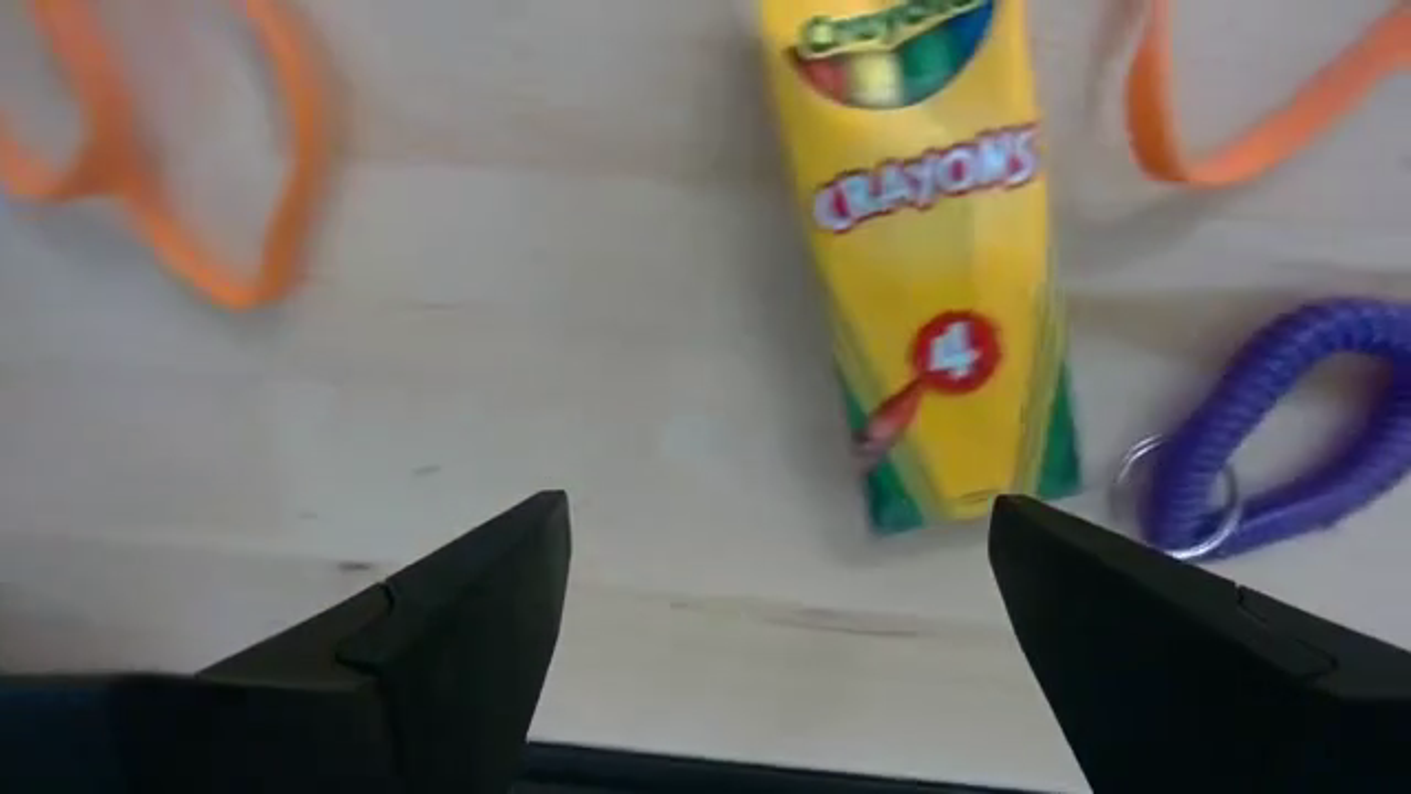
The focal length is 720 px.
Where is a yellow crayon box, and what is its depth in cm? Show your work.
Position in the image: (898, 73)
Edge pixels: (818, 267), (1048, 236)
Size in pixels = sqrt((1048 - 818)**2 + (267 - 236)**2) = 232 px
Actual size ~ 3.4 cm
Depth = focal length * actual size / size in pixels = 720 * 3.4 / 232 = 10.6 cm
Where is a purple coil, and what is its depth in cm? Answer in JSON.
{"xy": [1334, 327], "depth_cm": 11.6}
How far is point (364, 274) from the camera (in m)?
0.132
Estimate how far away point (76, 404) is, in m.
0.150
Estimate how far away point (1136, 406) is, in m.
0.130
